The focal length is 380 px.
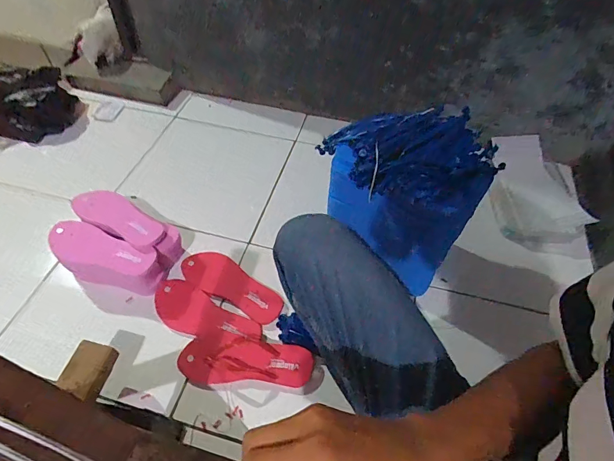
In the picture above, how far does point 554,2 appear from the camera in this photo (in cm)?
69.6

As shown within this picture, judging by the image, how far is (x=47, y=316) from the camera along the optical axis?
0.79 meters

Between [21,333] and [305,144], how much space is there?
2.685 feet

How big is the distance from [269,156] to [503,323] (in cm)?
79.1

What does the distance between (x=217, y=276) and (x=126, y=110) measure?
2.206 feet

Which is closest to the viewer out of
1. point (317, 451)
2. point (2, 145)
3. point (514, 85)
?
point (317, 451)

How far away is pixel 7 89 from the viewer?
1.04 metres

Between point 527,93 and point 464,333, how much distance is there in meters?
0.63

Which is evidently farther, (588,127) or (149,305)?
(588,127)

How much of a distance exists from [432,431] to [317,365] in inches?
17.46

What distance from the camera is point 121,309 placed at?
796mm

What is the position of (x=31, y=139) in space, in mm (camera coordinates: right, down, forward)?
(-777, -255, 1066)

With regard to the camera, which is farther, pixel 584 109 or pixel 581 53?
pixel 584 109

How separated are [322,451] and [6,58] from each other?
1.82m

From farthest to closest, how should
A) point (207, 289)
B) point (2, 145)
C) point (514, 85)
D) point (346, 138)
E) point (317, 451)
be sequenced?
point (2, 145) > point (514, 85) > point (207, 289) > point (346, 138) > point (317, 451)

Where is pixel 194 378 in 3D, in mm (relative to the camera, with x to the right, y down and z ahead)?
(-207, 273, 697)

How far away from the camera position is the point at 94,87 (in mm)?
1215

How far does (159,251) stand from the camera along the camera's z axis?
76.8cm

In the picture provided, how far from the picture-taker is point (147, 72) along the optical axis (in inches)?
48.14

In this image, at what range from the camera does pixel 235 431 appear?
2.160 feet

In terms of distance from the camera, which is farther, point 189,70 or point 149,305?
point 189,70

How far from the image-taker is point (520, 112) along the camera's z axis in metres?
1.00

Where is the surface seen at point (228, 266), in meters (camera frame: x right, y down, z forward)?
(-0.173, 0.079, 0.836)
